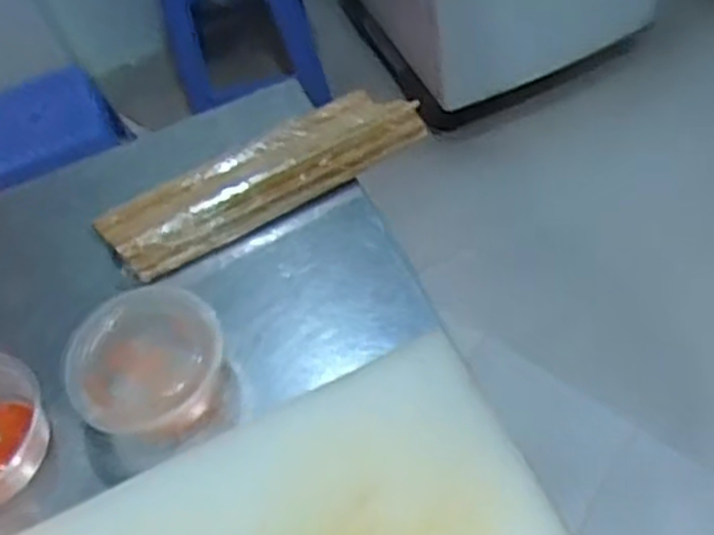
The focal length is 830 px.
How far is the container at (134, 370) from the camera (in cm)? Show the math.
Edge pixels: (63, 361), (224, 361)
Actual size: about 11.5 cm
Size in the image = 224 - 63 = 161 px
Distance from the camera = focal length * actual size / size in the image = 830 * 11.5 / 161 = 59.3 cm
